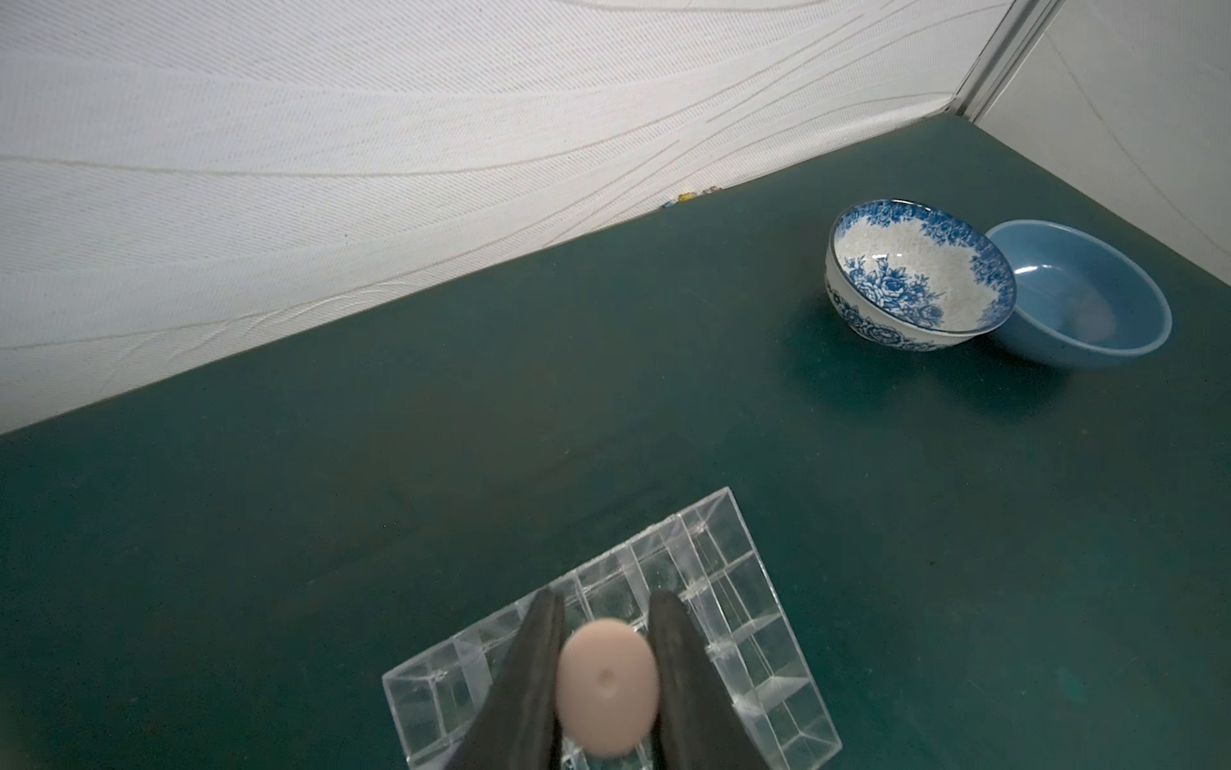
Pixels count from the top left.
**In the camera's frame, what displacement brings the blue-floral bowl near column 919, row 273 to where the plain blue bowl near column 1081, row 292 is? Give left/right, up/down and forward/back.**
12.5 cm right, then 1.1 cm down, then 0.9 cm forward

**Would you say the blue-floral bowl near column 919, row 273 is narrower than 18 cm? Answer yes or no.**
yes

